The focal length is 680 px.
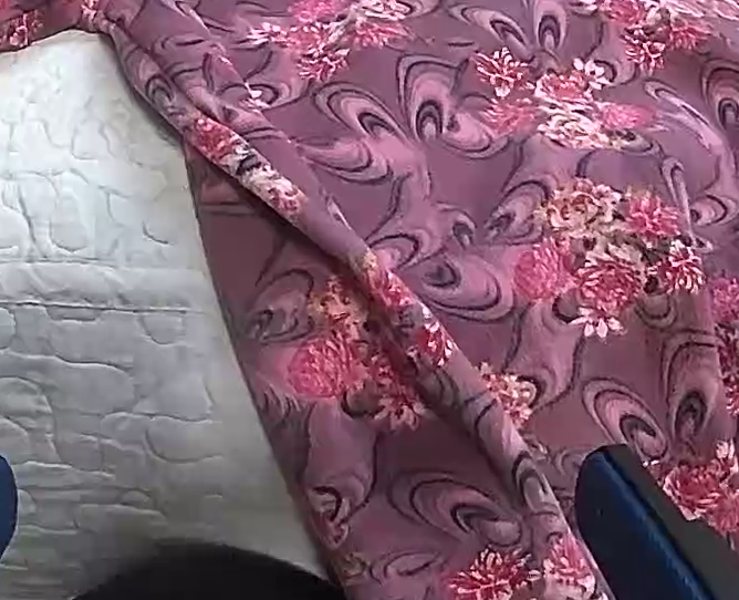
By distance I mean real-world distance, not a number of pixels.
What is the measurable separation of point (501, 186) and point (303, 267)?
0.078 meters

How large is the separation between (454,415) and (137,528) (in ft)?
0.381

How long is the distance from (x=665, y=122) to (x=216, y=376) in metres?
0.208

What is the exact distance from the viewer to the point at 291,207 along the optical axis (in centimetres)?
22.1

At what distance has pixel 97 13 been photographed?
0.864ft

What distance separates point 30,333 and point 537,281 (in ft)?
0.579

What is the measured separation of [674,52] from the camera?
0.937ft

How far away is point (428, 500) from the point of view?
0.205 m

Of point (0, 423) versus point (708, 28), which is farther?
point (708, 28)

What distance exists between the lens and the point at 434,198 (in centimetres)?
23.6

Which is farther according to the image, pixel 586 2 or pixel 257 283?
pixel 586 2

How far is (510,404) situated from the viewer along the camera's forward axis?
0.218 metres

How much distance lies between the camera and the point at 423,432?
0.684 ft

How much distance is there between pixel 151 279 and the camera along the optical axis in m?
0.224

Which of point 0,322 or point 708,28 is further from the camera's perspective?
point 708,28

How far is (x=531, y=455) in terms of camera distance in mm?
212

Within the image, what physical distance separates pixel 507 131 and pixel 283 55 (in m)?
0.094

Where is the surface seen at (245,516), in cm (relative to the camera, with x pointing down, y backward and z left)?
(7.4, -22.2, 4.1)

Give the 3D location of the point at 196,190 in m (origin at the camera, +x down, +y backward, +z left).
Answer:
(-0.038, -0.232, 0.060)

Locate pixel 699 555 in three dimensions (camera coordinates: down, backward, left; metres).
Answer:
(0.034, -0.078, -0.044)

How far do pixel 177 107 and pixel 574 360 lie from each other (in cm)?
16.6
